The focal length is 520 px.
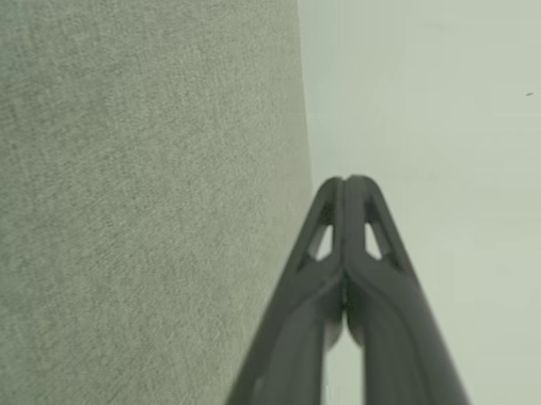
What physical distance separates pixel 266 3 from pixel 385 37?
315 millimetres

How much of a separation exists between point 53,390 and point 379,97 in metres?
0.520

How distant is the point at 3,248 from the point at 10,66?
0.045m

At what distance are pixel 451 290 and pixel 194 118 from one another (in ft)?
1.909

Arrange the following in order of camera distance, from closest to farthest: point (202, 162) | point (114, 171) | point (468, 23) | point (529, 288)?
1. point (114, 171)
2. point (202, 162)
3. point (468, 23)
4. point (529, 288)

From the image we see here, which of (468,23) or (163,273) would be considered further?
(468,23)

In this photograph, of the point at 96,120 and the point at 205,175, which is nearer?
the point at 96,120

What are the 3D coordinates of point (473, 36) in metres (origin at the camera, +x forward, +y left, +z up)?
(0.547, -0.223, 0.184)

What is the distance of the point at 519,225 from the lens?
2.074 feet

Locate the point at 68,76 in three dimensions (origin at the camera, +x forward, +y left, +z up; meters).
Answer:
(0.150, 0.056, 0.035)

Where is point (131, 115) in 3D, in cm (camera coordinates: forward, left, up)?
(17.7, 4.6, 2.9)

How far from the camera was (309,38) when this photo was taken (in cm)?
58.9

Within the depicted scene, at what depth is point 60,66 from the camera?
0.482ft

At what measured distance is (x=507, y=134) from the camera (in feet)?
1.922

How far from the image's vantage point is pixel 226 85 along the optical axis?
244 millimetres

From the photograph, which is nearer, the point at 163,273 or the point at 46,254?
the point at 46,254

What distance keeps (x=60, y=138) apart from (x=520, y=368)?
2.507 ft

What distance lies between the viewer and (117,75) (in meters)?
0.170

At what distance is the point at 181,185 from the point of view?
8.12 inches

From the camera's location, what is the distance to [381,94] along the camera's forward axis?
60.1 centimetres

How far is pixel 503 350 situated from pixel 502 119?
0.350m

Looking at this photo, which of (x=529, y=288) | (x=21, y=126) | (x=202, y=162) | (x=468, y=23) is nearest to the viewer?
(x=21, y=126)

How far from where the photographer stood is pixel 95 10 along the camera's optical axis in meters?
0.159
